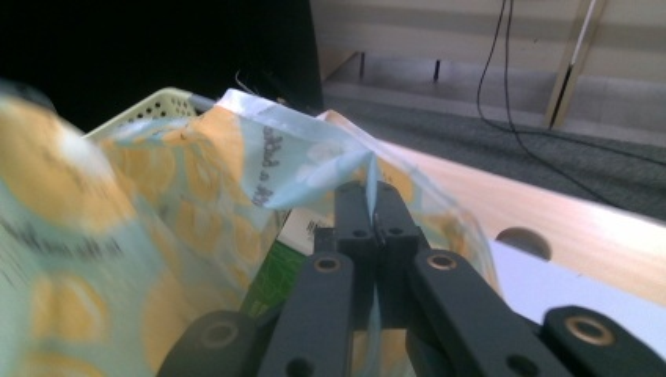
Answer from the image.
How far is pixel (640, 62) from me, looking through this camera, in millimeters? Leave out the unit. 1109
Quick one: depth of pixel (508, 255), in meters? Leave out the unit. 0.310
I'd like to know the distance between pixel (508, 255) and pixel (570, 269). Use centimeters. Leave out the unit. 5.6
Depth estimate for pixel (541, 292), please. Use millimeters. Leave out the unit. 282
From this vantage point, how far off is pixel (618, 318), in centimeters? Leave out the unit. 26.0
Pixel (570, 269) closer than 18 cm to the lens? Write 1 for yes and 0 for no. 0
